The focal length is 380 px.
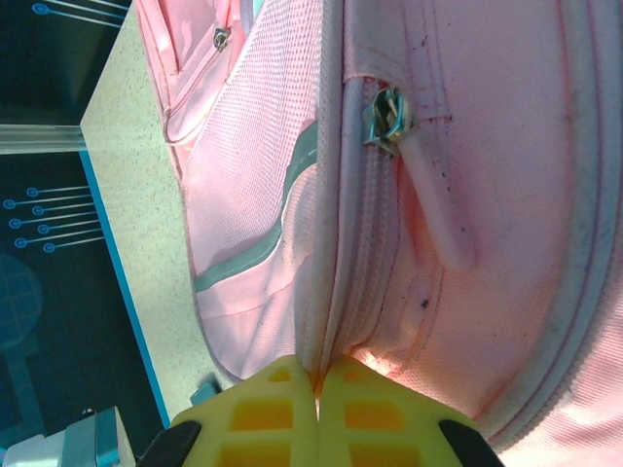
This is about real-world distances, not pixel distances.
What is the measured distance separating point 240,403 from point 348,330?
0.088 ft

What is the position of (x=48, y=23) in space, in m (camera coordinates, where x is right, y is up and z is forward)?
(-0.355, 0.287, 0.506)

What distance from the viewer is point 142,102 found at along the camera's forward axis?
517 mm

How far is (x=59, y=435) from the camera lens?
0.178 metres

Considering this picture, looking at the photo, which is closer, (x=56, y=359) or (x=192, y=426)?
(x=192, y=426)

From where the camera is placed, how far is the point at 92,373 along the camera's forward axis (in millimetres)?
704

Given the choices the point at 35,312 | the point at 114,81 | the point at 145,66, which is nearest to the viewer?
the point at 145,66

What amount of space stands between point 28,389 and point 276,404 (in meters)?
0.774

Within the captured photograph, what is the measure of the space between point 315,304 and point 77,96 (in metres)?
0.777

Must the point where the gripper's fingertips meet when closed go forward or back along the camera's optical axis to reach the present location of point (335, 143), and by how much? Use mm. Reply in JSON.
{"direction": "back", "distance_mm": 20}

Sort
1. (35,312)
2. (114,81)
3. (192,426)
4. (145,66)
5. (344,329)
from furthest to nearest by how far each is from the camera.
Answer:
(35,312) > (114,81) > (145,66) > (344,329) > (192,426)

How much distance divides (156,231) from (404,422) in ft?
1.837

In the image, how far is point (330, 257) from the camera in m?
0.075

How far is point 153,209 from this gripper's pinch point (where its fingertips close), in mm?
524

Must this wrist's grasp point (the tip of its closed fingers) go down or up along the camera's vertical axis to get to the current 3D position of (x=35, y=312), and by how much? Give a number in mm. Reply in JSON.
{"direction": "down", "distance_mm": 99}

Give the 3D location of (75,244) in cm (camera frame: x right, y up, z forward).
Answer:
(-46.3, -1.4, 73.6)

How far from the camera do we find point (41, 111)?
26.83 inches

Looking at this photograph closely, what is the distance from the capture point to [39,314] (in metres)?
0.672

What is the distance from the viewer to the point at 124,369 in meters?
0.739

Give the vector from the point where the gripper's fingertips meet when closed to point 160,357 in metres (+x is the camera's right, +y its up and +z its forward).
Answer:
(-0.266, -0.174, 0.564)

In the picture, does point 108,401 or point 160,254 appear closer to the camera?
point 160,254

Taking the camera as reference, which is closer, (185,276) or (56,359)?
(185,276)

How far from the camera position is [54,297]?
2.280 ft

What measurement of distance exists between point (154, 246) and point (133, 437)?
15.94 inches

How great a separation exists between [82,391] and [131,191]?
0.387 meters

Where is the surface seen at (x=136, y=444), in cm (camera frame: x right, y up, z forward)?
(-33.6, -39.4, 71.9)

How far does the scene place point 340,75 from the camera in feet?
0.236
